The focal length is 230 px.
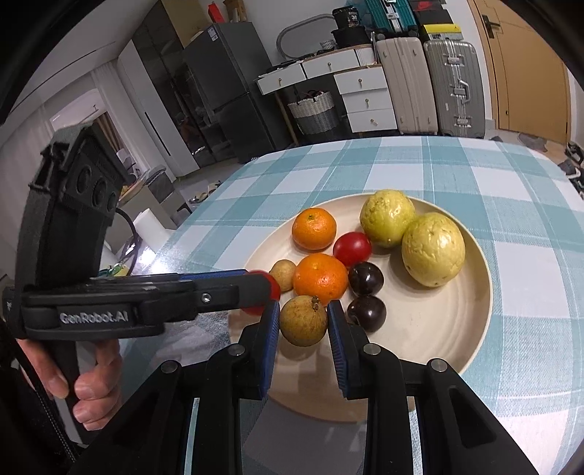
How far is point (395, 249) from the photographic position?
0.175 metres

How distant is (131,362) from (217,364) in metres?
0.233

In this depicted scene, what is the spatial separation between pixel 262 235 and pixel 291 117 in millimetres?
2011

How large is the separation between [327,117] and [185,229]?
1.635m

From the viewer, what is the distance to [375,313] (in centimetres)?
12.8

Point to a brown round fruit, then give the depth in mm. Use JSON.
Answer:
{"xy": [303, 320], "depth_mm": 109}

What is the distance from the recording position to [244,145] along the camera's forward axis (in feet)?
6.801

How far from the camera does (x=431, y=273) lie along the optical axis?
0.122 metres

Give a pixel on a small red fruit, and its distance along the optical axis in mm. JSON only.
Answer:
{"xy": [352, 249], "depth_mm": 163}

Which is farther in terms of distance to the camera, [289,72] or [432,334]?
[289,72]

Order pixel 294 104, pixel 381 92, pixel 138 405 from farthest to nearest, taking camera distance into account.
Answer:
pixel 294 104 → pixel 381 92 → pixel 138 405

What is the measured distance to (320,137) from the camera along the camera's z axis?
1.690 meters

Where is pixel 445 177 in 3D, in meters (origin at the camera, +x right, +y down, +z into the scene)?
(0.175, -0.093, 0.223)

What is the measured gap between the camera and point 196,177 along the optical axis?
2713mm

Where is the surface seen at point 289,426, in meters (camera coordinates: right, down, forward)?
(-0.008, 0.109, 0.110)

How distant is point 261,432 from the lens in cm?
11.1

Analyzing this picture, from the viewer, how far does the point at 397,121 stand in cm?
132.4

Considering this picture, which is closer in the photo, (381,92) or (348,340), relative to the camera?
(348,340)

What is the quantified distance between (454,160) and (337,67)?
1513 millimetres

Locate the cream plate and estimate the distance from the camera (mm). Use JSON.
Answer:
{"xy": [445, 351], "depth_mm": 104}
